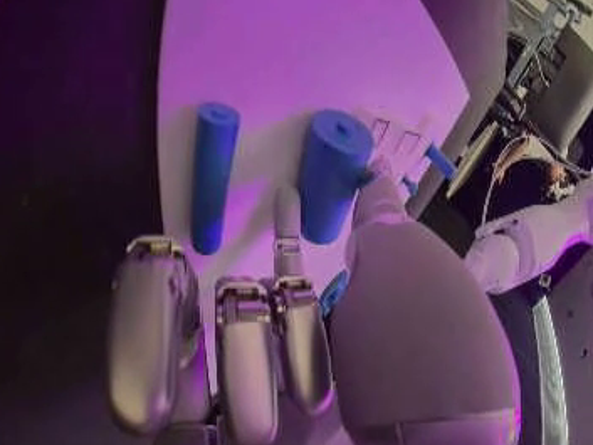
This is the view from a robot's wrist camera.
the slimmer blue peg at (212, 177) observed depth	6.9cm
